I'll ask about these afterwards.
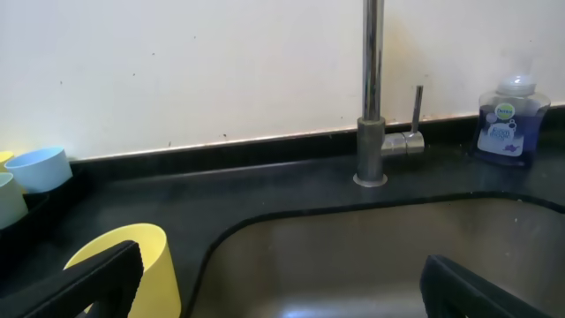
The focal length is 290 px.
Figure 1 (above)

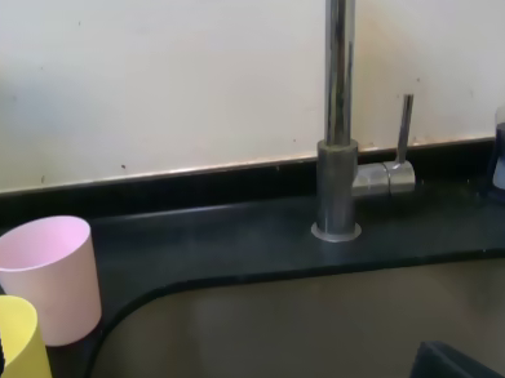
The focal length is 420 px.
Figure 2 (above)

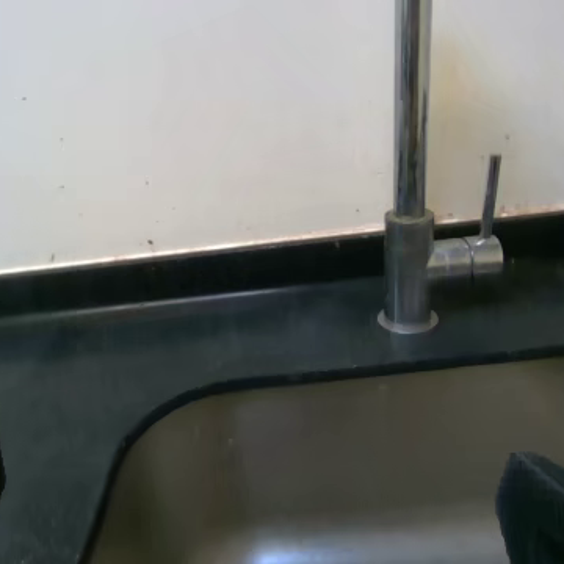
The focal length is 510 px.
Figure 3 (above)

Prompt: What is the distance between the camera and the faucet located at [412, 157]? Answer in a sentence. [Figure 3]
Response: In camera coordinates, the faucet located at [412, 157] has a depth of 35.5 centimeters.

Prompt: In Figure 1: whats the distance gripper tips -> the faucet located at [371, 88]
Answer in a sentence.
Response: The distance from the fingertips to the faucet located at [371, 88] is 30.7 centimeters.

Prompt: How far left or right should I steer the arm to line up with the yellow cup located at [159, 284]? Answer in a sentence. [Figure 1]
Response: The lateral shift required before the jaws line up with the yellow cup located at [159, 284] is 9.5 centimeters left.

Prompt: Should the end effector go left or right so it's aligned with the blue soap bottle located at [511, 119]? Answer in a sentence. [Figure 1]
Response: Relative to the end effector, the blue soap bottle located at [511, 119] falls on the right.

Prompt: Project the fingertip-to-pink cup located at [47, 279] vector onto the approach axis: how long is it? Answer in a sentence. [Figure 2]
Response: Along the tool axis, the pink cup located at [47, 279] sits beyond the tool tip by 16.0 centimeters.

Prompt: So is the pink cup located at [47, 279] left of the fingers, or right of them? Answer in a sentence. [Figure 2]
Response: To line up with the pink cup located at [47, 279], the gripper must shift left.

